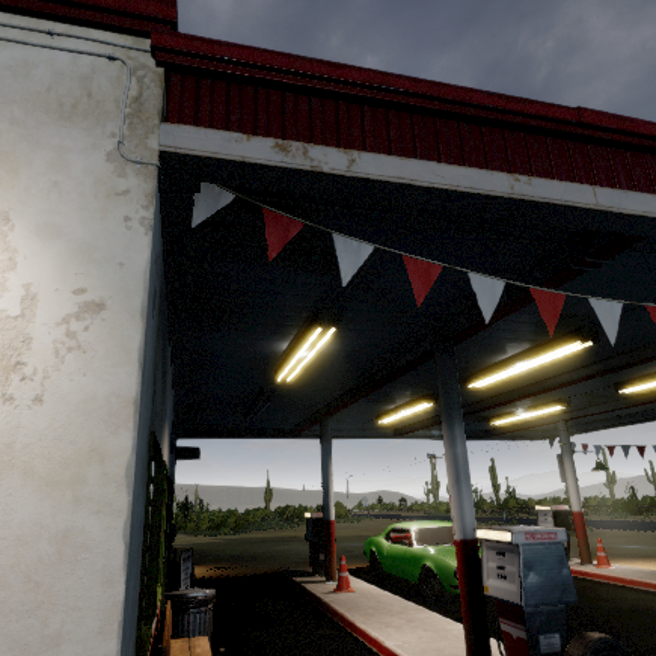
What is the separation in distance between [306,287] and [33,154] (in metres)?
3.13

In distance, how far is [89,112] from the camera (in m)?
2.70

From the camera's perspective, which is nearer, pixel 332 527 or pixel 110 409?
pixel 110 409

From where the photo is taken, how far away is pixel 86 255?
2.42 metres

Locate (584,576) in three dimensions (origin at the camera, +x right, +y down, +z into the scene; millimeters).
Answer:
(6488, 6364, 12419)

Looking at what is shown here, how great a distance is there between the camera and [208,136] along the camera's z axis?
9.40 feet

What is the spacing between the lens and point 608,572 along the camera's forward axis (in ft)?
39.3

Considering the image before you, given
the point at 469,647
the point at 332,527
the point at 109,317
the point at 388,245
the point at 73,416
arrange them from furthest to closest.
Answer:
1. the point at 332,527
2. the point at 469,647
3. the point at 388,245
4. the point at 109,317
5. the point at 73,416

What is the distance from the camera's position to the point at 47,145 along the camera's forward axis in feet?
8.39

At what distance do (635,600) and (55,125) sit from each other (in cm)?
1230

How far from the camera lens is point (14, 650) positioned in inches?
70.8

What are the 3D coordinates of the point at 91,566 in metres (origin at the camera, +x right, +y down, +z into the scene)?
(-1.02, 1.03, 1.97)

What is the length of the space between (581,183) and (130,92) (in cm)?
311

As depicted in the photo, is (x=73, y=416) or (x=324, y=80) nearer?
(x=73, y=416)

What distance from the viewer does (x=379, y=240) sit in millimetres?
4437

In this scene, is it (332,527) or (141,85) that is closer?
(141,85)

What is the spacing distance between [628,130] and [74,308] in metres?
4.04

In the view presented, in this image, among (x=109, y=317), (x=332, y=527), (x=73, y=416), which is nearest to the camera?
(x=73, y=416)

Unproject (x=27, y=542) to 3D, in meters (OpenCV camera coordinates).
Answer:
(-1.28, 0.91, 1.93)

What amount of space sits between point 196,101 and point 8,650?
2.93 metres

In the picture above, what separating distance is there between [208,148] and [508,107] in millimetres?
2145

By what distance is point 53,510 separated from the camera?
200 centimetres

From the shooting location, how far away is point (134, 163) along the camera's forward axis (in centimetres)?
267
